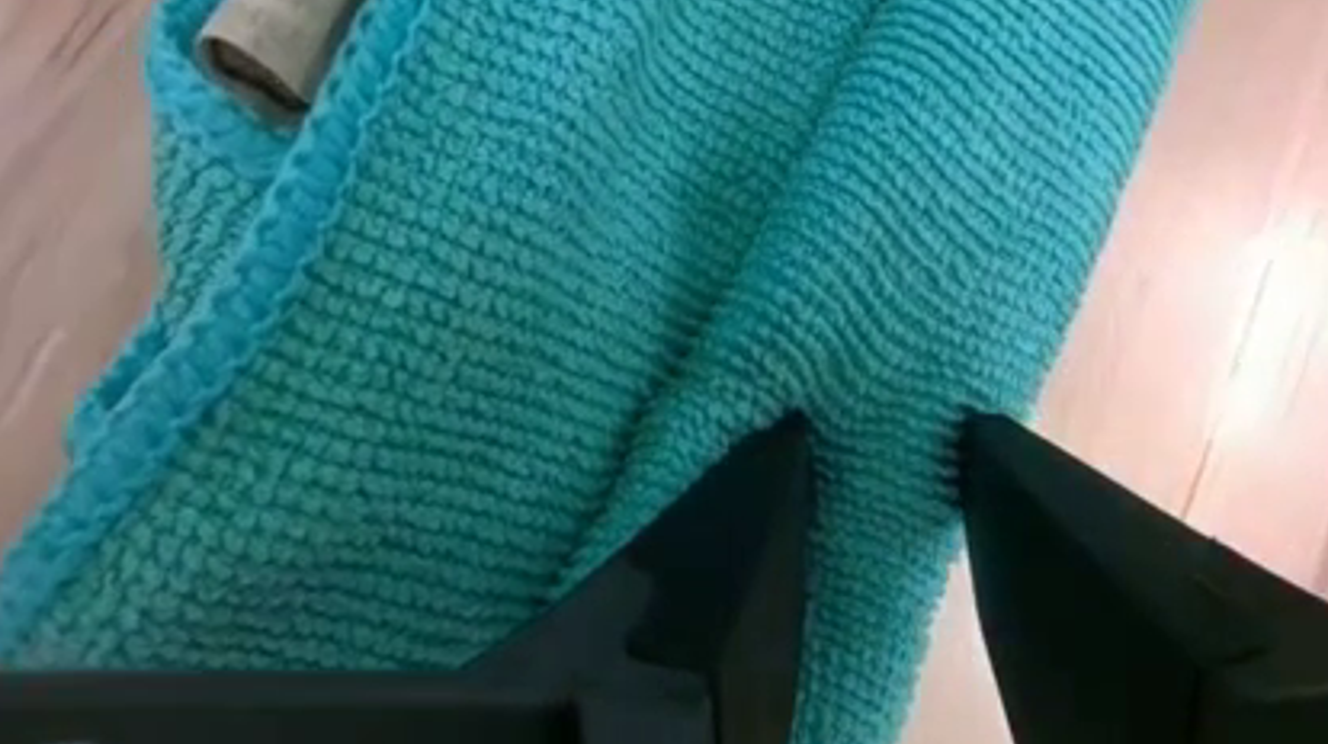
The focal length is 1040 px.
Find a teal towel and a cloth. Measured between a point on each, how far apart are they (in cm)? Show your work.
Teal towel: pixel (883, 389), depth: about 10.8 cm
Cloth: pixel (870, 546), depth: about 10.7 cm
Difference across the image: about 1.6 cm
Depth difference = 10.8 - 10.7 = 0.1 cm
Straight-line distance = sqrt(difference across the image^2 + depth difference^2) = sqrt(1.6^2 + 0.1^2) = 1.6 cm
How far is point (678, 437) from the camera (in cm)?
10.7
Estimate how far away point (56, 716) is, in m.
0.035
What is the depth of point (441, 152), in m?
0.101
